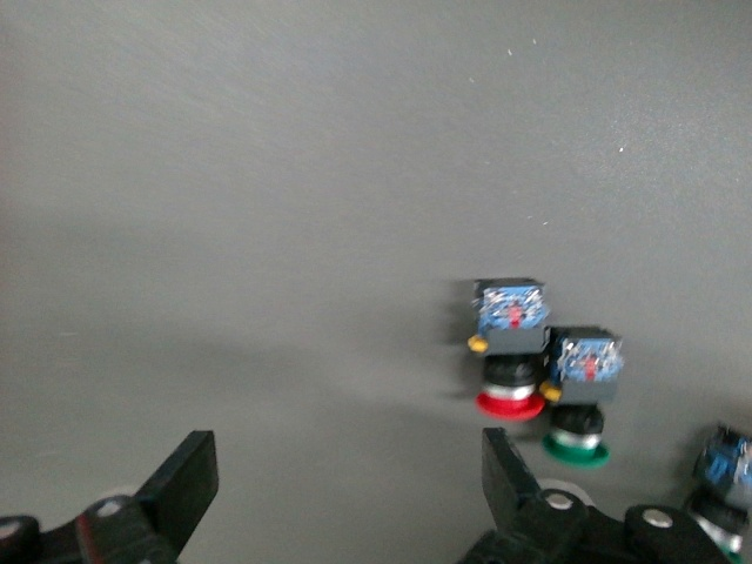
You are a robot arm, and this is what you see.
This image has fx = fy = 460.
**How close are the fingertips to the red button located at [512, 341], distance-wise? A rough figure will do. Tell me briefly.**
roughly 123 mm

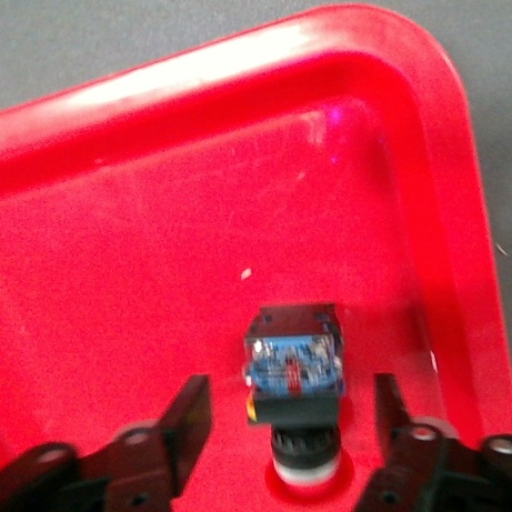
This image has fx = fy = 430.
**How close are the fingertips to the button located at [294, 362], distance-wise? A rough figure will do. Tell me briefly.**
roughly 25 mm

